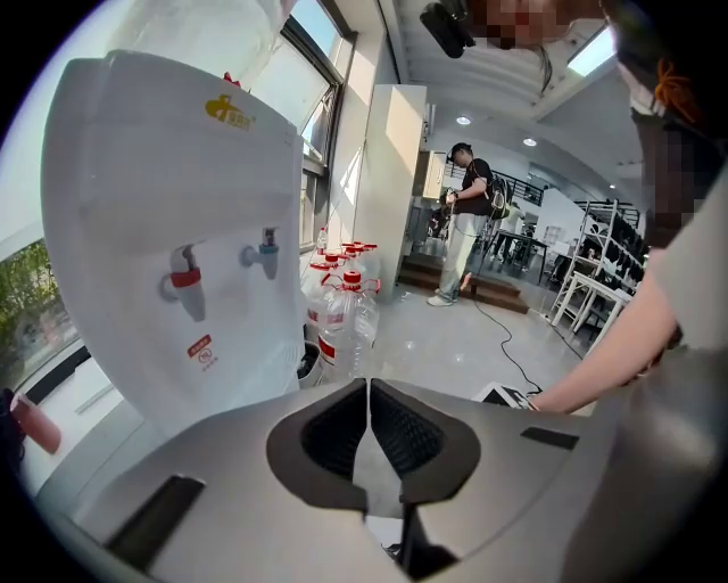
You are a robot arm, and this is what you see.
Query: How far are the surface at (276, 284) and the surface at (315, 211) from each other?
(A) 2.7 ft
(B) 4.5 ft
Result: B
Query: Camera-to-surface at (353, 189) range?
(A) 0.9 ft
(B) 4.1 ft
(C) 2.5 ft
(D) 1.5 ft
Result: B
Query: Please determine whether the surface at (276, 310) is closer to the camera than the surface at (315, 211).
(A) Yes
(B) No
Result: A
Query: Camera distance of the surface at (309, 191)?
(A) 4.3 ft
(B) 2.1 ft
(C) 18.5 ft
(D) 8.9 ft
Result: A
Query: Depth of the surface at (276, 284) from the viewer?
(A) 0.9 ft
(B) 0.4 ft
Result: A
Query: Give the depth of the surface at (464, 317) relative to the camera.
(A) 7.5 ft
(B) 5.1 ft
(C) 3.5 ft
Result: B
